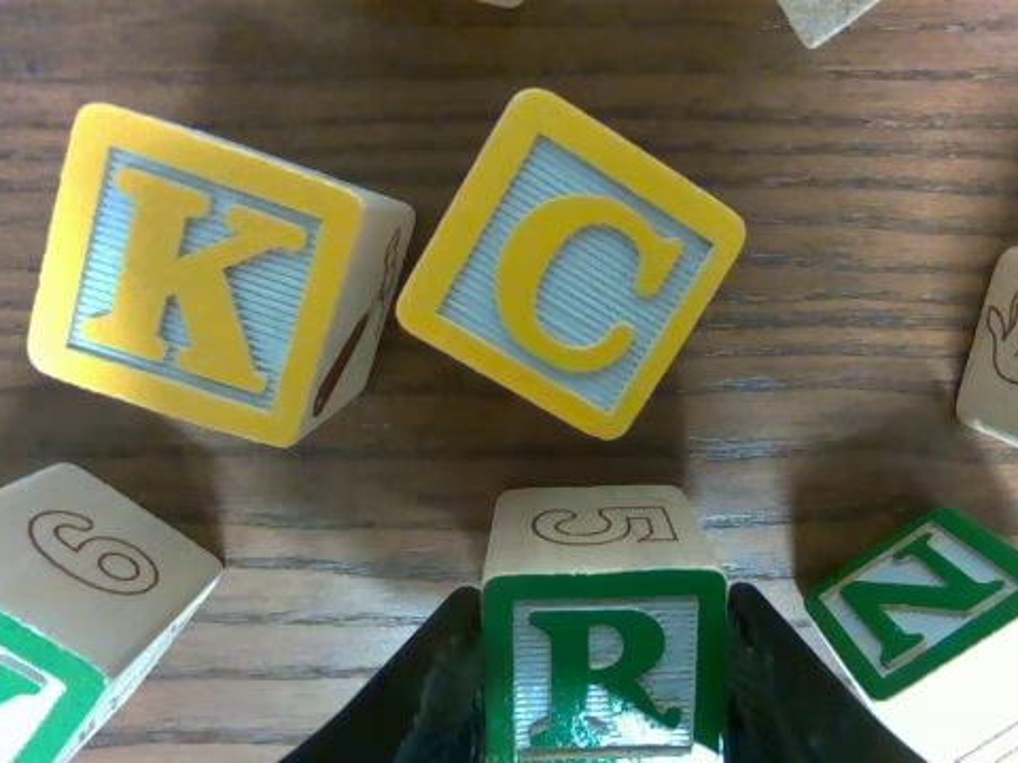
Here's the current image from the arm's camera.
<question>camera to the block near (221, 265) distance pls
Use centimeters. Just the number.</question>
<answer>7.2</answer>
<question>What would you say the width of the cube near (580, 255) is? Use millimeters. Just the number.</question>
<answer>29</answer>
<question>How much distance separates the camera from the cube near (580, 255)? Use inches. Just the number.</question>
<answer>2.9</answer>
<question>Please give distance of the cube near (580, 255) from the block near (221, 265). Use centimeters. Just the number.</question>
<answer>3.8</answer>
